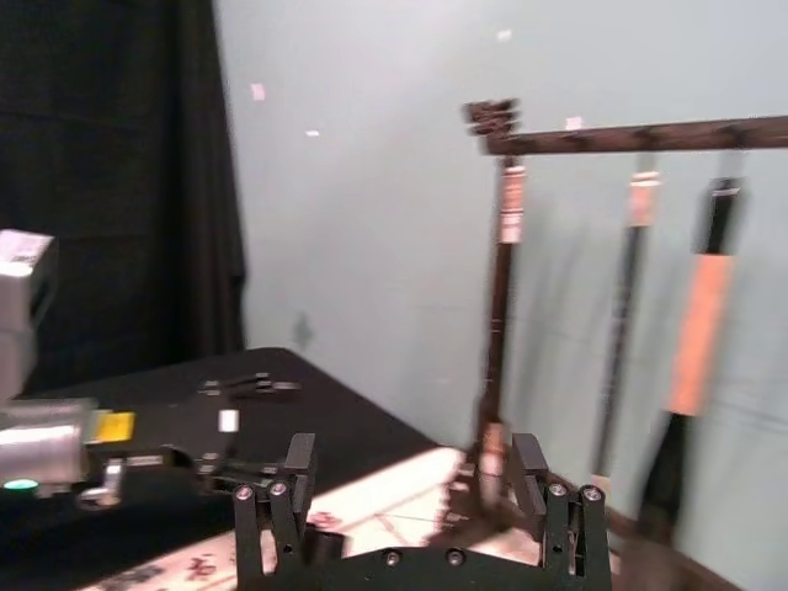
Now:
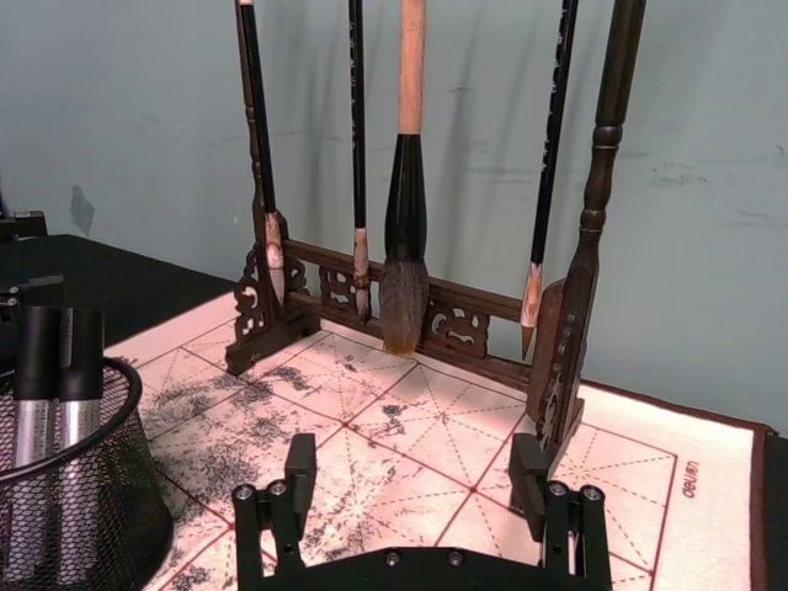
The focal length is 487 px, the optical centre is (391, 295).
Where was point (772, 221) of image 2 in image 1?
out of view
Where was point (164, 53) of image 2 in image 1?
[404, 225]
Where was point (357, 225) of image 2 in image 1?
[597, 470]
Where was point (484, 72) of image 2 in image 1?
[758, 309]
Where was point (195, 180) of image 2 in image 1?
[409, 335]
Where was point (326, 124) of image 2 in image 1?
[554, 319]
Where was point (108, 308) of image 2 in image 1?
[316, 447]
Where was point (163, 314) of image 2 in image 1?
[363, 468]
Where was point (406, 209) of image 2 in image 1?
[668, 488]
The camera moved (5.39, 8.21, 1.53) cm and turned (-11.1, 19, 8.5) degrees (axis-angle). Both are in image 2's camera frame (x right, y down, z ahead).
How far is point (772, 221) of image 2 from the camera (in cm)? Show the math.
In image 1: out of view, so can't triangulate
Depth by eye ≈ 30.3 cm
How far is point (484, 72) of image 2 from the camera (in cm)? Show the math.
In image 1: (758, 309)
Lens distortion: small
With the camera's turn undone = (758, 309) rotated by (11.1, -19, -8.5) degrees = (546, 183)
Shift in y = 183 − 72 = 111 px
Pixels from centre = 183 − 295 = -112 px
Depth = (focal length × move down − pixels from centre × move ahead) / shift = (487 × 8.21 − (-112) × 1.53) / 111 = (3998.27 − (-171.36)) / 111 = 4169.63 / 111 = 37.6 cm
